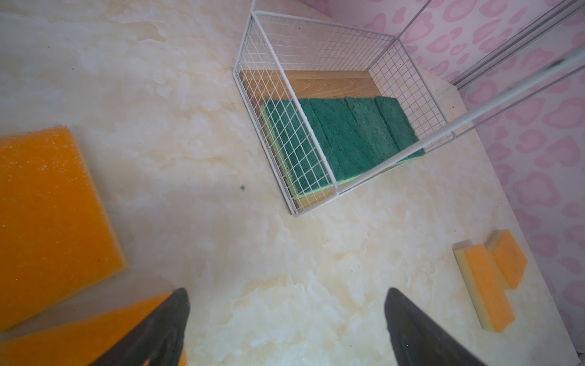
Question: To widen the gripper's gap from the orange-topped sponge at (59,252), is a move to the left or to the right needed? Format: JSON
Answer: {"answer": "right"}

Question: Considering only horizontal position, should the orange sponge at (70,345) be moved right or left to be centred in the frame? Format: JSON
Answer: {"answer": "right"}

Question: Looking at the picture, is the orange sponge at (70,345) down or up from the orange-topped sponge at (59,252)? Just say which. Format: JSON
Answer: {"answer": "down"}

